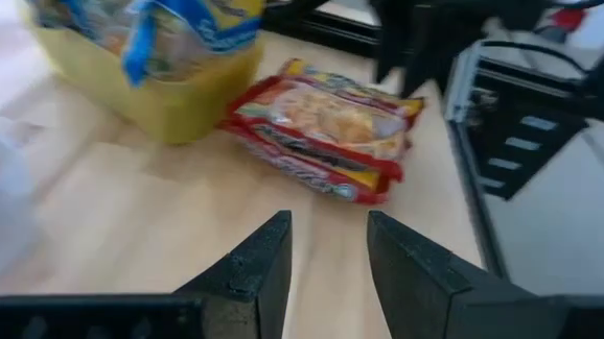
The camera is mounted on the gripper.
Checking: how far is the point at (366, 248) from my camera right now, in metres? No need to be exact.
approximately 0.25 metres
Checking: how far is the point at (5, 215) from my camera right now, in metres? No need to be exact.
approximately 0.17 metres
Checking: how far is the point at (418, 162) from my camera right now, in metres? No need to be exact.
approximately 0.33 metres
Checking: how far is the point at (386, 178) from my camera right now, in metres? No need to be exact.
approximately 0.25 metres
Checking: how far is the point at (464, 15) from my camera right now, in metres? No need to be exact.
approximately 0.23 metres
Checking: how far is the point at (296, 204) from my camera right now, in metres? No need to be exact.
approximately 0.26 metres
